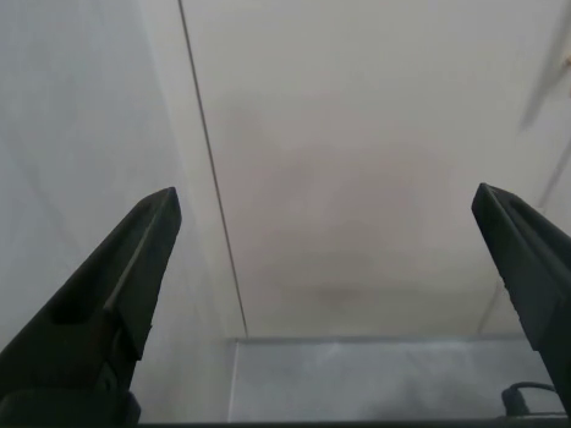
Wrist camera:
Q1. I want to know how far the spot at (x=272, y=360) is from the camera. (Unit: inches) A rough figure will do.
A1. 29

Q2. Check if the spot at (x=466, y=114) is closer to camera than the spot at (x=369, y=317). Write 1 for yes and 0 for no.
A2. 1

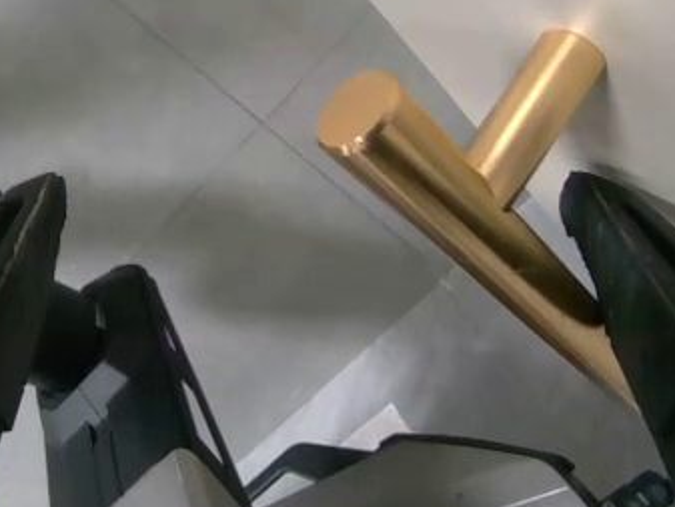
Q3. I want to know how far the spot at (x=509, y=381) is from the camera. (Unit: inches) A rough figure will do.
A3. 31

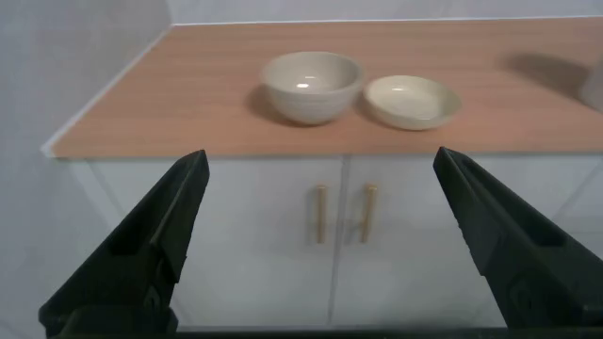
Q4. I want to know how far the spot at (x=339, y=287) is from the camera. (Unit: inches) A rough figure will do.
A4. 24

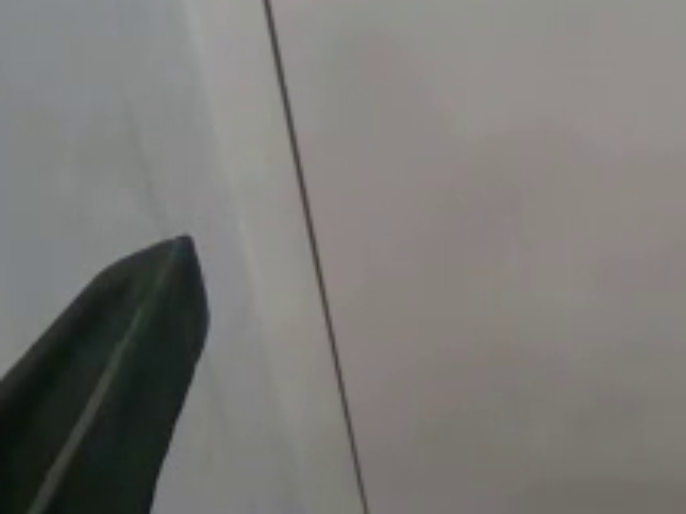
Q5. I want to know how far the spot at (x=362, y=11) is from the camera. (Unit: inches) A rough figure will do.
A5. 17

